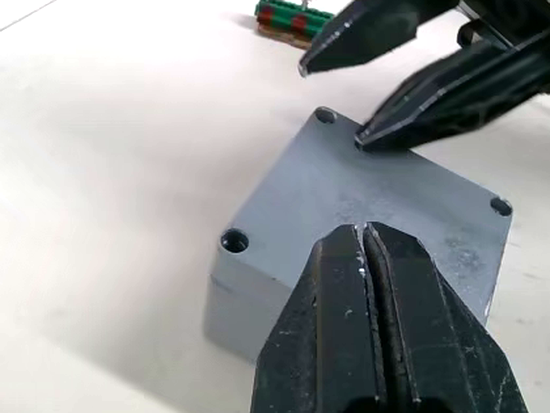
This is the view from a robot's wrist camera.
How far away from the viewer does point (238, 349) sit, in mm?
169
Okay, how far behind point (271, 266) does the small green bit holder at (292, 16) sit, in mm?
133
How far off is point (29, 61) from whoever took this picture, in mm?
247
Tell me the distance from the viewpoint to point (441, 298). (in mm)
66
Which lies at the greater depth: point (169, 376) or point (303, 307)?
point (169, 376)
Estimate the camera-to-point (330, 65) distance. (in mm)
179
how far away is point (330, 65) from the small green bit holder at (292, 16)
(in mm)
105
